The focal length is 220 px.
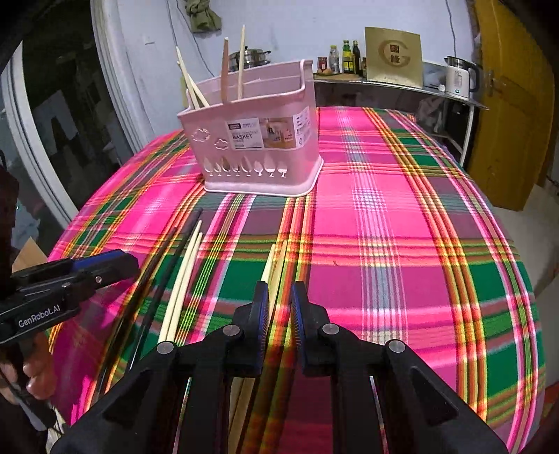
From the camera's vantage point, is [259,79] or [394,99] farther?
[394,99]

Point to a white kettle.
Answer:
(459, 79)

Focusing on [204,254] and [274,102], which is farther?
[204,254]

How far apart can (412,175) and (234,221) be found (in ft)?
0.721

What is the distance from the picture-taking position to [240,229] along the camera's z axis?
0.205m

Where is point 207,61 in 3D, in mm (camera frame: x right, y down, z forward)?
(-536, -1305, 1163)

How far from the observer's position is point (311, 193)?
0.739ft

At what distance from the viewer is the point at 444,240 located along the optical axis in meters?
0.152

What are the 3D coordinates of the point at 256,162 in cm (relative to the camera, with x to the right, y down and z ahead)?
(-2.3, -7.5, 21.8)

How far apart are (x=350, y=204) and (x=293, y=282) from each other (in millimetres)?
101

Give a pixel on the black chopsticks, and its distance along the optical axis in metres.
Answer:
[172, 267], 0.186 metres

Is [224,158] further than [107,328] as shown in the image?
Yes

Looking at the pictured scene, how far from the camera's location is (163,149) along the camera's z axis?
47.8 cm

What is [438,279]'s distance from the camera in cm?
13.0

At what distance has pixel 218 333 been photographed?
7.5 centimetres

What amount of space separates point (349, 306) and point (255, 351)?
0.284 feet

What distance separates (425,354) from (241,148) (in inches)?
9.44

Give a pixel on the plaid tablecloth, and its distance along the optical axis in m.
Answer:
(402, 227), 0.172 m

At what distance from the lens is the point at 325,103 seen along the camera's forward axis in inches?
47.50

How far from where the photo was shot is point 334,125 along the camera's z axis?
37.7cm
